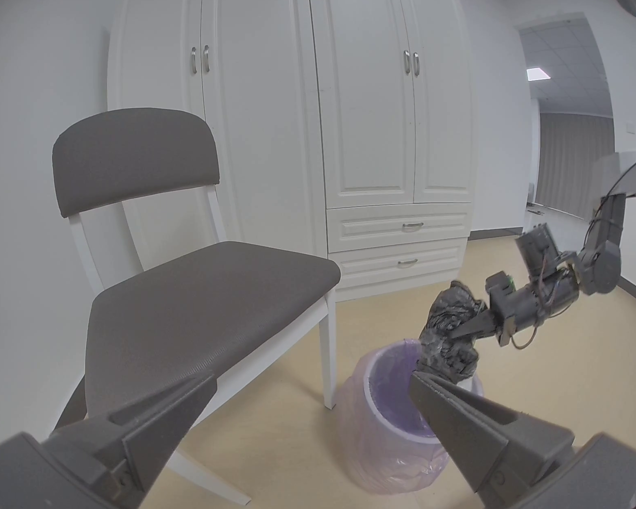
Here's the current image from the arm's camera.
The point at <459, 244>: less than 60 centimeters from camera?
No.
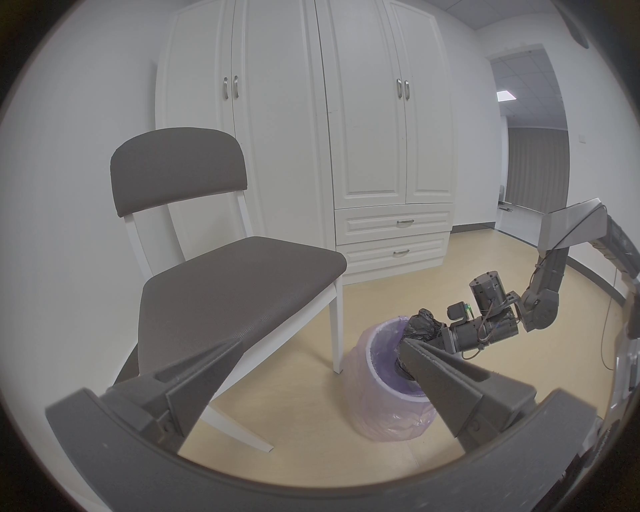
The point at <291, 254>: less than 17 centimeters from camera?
No.
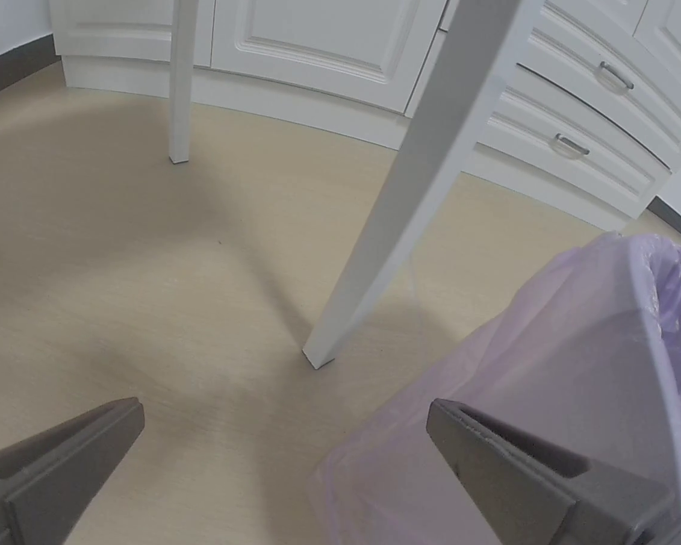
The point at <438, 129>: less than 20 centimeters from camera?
Yes.
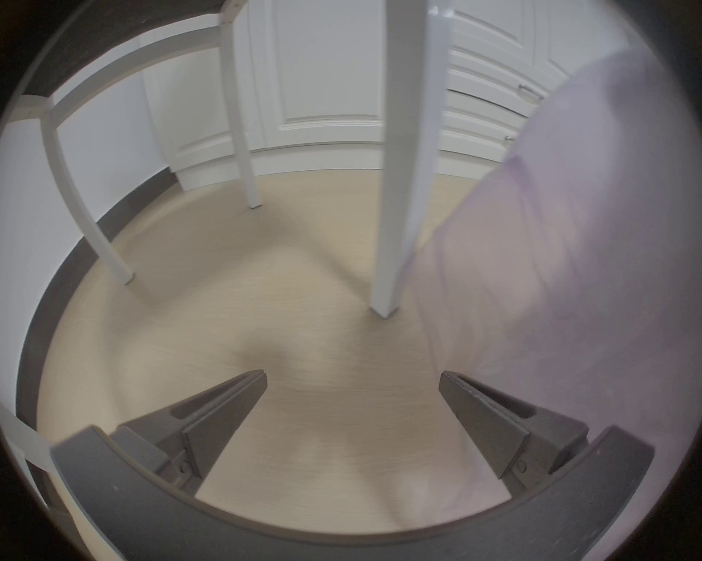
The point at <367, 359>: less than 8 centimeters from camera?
No.
